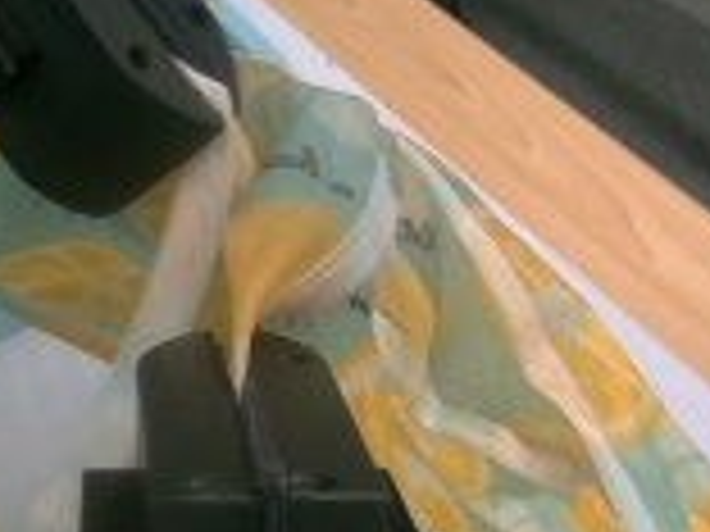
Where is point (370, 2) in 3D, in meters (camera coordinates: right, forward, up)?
(0.006, 0.616, 0.155)

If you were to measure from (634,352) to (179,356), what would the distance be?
0.352 metres

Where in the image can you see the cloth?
(516, 429)

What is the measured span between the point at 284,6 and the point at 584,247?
0.752ft

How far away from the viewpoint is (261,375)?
101 mm

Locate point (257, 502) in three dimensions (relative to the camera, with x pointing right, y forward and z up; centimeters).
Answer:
(-0.8, 7.8, -1.9)

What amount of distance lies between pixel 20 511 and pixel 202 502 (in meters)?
0.298

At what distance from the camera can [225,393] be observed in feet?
0.312

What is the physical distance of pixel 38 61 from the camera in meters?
0.086

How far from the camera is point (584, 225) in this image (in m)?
0.513

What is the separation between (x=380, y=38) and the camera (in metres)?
0.593

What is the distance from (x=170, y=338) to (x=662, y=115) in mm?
1571

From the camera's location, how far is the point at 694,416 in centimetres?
41.4

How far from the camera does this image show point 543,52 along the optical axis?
167.0 cm

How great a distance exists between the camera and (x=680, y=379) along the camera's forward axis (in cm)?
42.5
